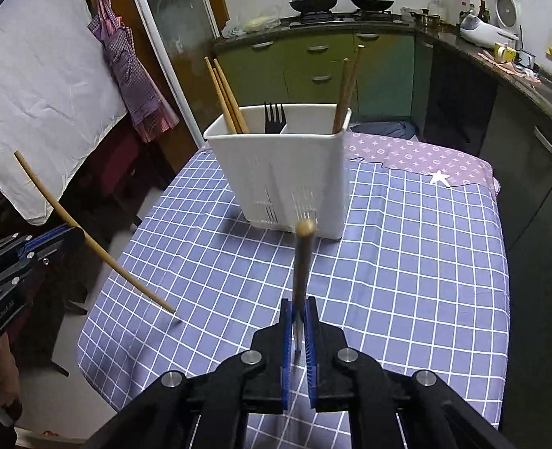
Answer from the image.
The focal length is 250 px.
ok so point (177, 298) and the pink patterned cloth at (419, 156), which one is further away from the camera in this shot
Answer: the pink patterned cloth at (419, 156)
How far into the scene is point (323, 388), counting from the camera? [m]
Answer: approximately 0.062 meters
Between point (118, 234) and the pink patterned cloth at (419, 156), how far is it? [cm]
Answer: approximately 185.0 centimeters
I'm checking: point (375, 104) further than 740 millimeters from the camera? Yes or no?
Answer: yes
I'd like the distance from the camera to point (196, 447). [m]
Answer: approximately 0.039 meters
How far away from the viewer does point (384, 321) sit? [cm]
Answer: approximately 24.2 centimeters
